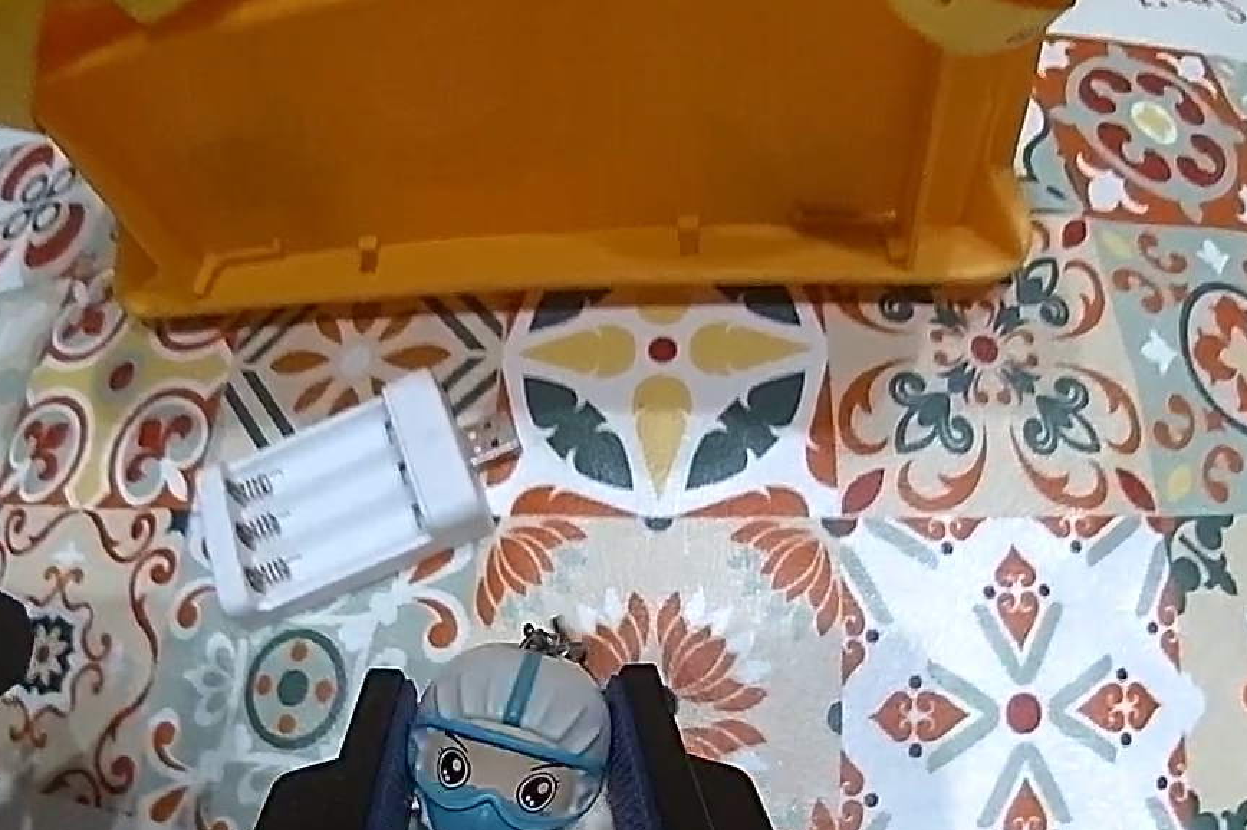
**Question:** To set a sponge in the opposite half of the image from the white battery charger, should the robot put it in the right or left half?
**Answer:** Right.

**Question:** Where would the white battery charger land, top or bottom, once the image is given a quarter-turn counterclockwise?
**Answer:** Bottom.

